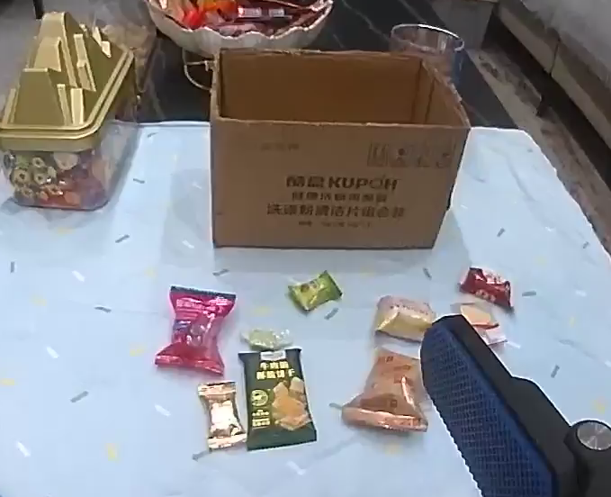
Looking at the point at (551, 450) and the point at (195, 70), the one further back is the point at (195, 70).
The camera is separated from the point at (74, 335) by 45 centimetres.
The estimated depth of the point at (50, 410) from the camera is 40 centimetres.
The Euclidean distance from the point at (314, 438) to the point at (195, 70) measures 61 centimetres.
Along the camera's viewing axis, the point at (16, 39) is 178 centimetres out.
